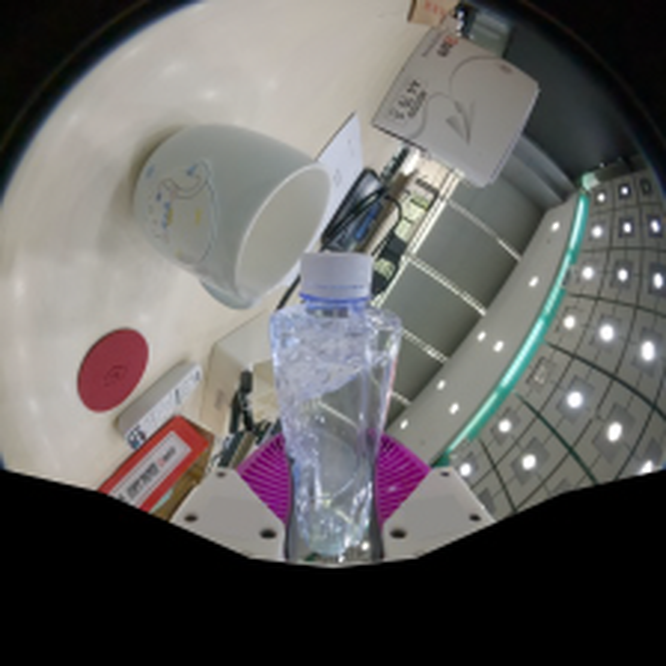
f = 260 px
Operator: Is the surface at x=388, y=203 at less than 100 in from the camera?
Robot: Yes
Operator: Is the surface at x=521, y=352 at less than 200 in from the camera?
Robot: Yes
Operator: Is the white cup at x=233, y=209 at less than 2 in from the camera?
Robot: No
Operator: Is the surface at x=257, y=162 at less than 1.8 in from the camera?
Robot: No
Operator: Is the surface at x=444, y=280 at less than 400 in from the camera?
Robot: Yes
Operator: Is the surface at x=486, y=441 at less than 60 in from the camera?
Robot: No
